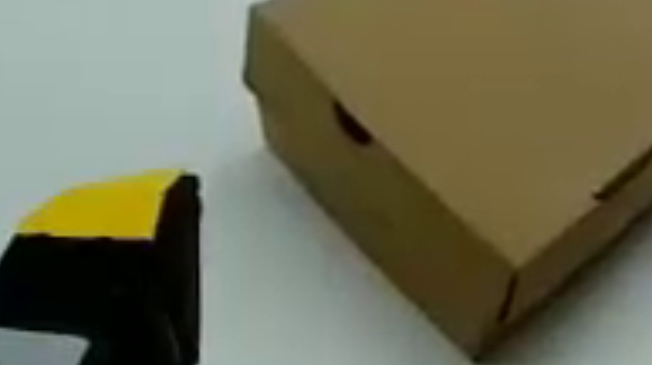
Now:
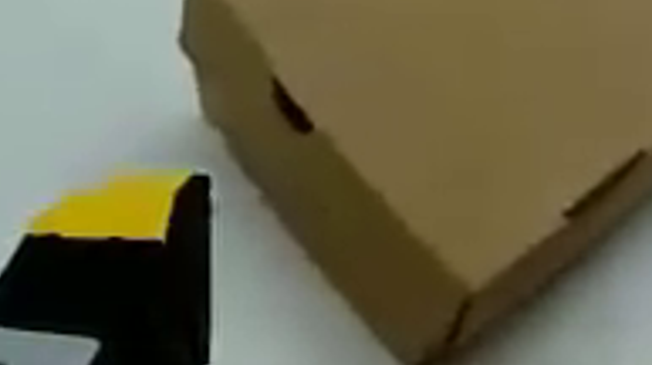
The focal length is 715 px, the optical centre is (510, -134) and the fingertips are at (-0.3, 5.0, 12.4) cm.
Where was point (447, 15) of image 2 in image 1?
[481, 36]
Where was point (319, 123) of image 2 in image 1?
[377, 135]
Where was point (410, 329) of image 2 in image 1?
[468, 319]
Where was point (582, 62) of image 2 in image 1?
[604, 67]
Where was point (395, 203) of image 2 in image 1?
[447, 198]
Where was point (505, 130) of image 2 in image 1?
[539, 130]
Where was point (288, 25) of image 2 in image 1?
[344, 55]
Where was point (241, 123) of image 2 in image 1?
[304, 147]
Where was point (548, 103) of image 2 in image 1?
[577, 104]
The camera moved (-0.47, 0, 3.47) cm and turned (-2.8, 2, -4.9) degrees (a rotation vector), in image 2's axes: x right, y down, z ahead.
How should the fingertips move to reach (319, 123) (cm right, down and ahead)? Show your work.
In image 1: (377, 135)
Lens distortion: noticeable, but triangulation still works here
Without the rotation = (377, 135) rotated by (2.8, -2, 4.9) degrees = (333, 85)
Parallax in y = 85 - 123 = -38 px
Pixels from centre = 85 - (-134) = 219 px
Depth = (focal length * move down - pixels from centre * move ahead) / parallax = (715 * 0 - 219 * 3.47) / (-38) = (0 - 759.93) / (-38) = -759.93 / (-38) = 20.0 cm
Right of the camera ~ -5.7 cm
Down from the camera ~ 7.7 cm
Offset = (right, down, depth) - fingertips = (-5.7, 7.7, 20.0) - (-0.3, 5.0, 12.4) = (-5.4, 2.7, 7.6) cm
Between the fingers? no
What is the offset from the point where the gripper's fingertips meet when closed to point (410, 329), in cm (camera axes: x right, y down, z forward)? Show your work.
In image 1: (468, 319)
Lens distortion: too large to triangulate
Estimated depth ~ 19.4 cm
Right of the camera ~ -3.2 cm
Down from the camera ~ 14.9 cm
Offset = (right, down, depth) - fingertips = (-3.2, 14.9, 19.4) - (-0.3, 5.0, 12.4) = (-2.9, 9.9, 7.0) cm
Between the fingers? no
